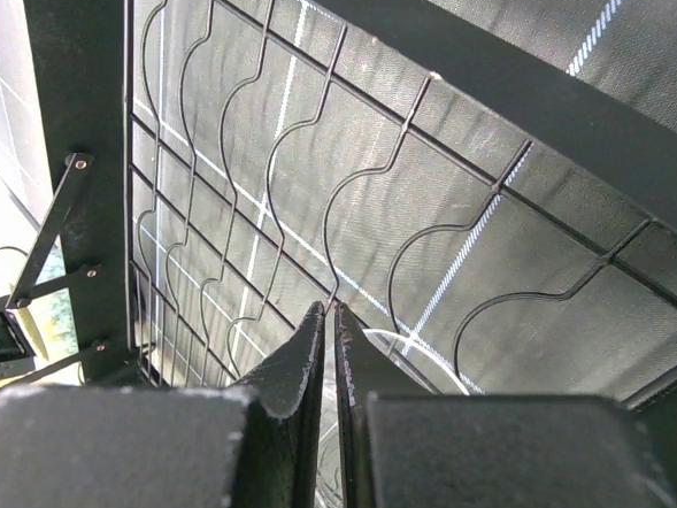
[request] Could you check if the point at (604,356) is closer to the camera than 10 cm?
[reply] no
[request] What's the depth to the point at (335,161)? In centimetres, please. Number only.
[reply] 20.4
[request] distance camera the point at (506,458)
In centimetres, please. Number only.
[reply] 3.1
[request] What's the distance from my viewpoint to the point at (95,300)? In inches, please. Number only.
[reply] 13.7
